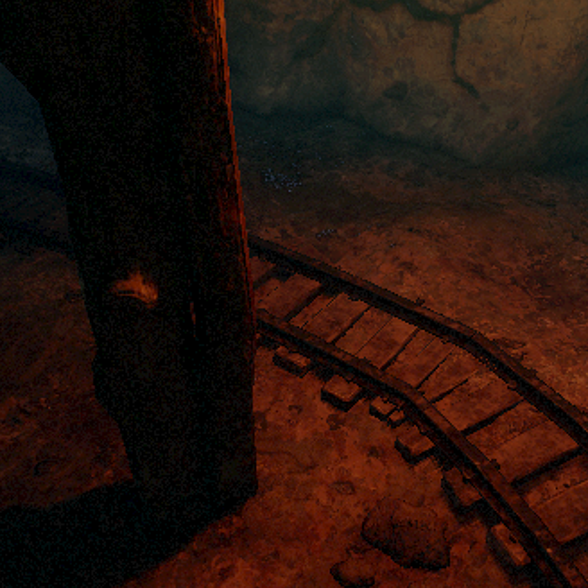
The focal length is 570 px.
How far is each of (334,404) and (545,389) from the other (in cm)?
127

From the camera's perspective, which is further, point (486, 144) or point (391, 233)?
point (486, 144)

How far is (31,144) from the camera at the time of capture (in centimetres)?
631

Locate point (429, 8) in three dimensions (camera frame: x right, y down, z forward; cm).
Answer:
(140, -288, 595)

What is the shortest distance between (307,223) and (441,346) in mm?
2038

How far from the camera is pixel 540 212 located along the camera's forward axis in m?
5.17

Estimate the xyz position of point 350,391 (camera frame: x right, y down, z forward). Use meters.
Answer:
(0.35, 0.59, 3.39)

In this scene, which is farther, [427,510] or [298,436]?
[298,436]

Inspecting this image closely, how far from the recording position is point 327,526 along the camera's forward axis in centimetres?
281

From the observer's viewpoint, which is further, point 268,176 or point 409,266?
point 268,176

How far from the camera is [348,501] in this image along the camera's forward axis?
292 cm

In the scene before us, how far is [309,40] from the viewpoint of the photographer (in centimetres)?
668

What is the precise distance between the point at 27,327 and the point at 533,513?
127 inches

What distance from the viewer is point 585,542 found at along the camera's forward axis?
275 cm

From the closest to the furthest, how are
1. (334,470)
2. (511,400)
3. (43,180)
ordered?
(334,470) < (511,400) < (43,180)

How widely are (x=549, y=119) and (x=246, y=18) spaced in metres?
3.40

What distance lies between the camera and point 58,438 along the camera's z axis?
3.33 metres

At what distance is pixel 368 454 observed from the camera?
313 cm

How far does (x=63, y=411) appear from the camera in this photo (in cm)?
345

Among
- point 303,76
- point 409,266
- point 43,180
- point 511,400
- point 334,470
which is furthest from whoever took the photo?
point 303,76

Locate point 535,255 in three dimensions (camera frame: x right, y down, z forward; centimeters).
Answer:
(201, -31, 461)

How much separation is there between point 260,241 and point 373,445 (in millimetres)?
1997

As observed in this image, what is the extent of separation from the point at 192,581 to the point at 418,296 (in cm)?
243
